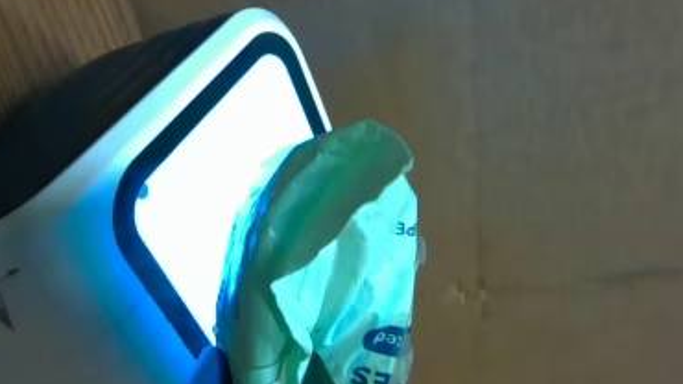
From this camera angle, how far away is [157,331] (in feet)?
0.442

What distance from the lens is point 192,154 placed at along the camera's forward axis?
144 mm

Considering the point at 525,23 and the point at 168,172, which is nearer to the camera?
the point at 168,172

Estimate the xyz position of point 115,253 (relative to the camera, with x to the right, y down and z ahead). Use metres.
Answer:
(-0.049, 0.013, 0.125)

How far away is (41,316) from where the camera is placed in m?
0.123

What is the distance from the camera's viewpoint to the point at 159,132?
133mm

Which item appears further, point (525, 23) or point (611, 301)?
point (611, 301)

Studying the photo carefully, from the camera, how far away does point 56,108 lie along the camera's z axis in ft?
0.542

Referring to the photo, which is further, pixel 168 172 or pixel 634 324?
pixel 634 324

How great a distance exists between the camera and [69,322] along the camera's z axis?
124 mm

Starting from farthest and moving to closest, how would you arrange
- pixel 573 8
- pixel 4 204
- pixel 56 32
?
pixel 573 8
pixel 56 32
pixel 4 204

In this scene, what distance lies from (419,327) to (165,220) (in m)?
0.181

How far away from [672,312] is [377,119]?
143mm

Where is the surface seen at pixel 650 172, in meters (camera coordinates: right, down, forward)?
(0.118, -0.008, 0.246)

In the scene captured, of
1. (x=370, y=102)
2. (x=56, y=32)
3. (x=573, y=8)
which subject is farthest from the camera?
(x=370, y=102)

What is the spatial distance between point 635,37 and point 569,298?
0.110 metres

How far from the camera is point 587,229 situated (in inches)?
10.17

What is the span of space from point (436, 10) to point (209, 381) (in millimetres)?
199

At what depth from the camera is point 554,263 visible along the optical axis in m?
0.266

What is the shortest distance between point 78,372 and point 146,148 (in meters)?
0.053

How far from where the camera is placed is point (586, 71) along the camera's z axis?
0.239 metres

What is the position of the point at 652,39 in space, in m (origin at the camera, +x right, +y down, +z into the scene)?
(0.113, -0.056, 0.230)

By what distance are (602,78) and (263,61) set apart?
5.52 inches
